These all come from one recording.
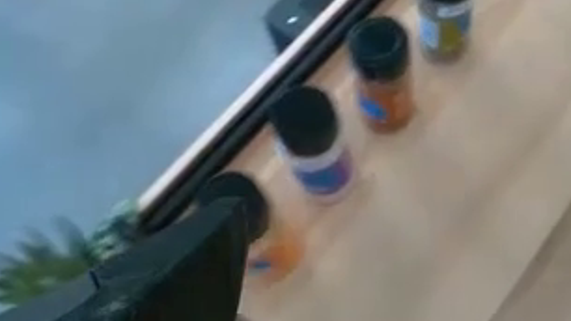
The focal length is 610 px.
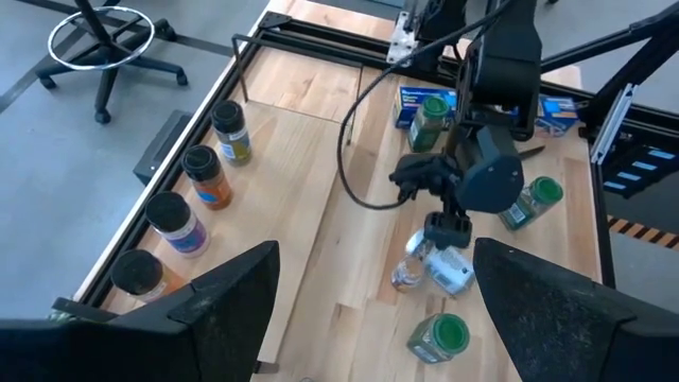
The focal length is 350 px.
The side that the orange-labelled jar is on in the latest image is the left.
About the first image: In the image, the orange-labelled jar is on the right.
